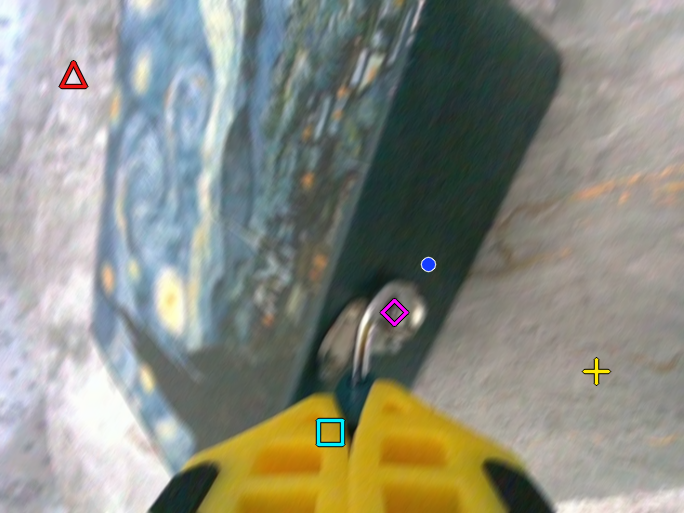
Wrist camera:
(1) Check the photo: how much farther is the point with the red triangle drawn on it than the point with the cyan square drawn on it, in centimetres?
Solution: 32.3
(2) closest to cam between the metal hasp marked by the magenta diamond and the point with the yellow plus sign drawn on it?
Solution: metal hasp marked by the magenta diamond
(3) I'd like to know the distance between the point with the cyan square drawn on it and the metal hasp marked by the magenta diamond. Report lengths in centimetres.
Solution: 3.6
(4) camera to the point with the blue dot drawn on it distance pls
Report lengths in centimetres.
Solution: 11.6
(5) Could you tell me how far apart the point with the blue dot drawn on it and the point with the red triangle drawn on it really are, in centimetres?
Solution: 43.2
